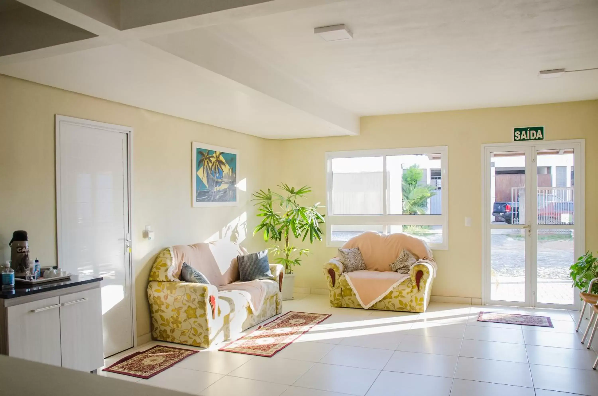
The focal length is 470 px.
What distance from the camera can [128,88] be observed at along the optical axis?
3.92m

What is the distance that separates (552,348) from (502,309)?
1584mm

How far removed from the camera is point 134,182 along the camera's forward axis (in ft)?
15.4

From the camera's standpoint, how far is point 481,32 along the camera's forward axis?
3371 millimetres

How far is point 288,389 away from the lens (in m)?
3.55

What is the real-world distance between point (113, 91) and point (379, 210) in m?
4.18

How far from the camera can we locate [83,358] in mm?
3484

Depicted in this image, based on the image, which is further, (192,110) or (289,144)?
(289,144)

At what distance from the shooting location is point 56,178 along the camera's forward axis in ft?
12.7

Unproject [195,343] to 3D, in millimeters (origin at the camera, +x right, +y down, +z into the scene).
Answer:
(-1018, 1422, 4555)

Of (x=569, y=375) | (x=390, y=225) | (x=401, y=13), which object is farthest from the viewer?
(x=390, y=225)

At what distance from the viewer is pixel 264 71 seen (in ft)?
13.5

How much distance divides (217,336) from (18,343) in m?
1.98

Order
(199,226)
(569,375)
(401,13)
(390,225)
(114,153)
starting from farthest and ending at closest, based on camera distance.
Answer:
1. (390,225)
2. (199,226)
3. (114,153)
4. (569,375)
5. (401,13)

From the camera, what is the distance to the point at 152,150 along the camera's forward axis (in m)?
4.96

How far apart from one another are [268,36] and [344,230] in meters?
4.16

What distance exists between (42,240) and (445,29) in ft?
11.5

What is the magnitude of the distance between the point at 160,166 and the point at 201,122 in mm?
909

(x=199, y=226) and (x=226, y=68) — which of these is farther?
(x=199, y=226)

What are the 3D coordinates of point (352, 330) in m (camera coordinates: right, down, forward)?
(0.59, 1.46, 5.12)

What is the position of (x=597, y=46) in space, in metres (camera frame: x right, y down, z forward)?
(2.41, -1.23, 3.76)

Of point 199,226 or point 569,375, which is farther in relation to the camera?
point 199,226

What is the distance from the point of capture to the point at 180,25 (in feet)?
8.11
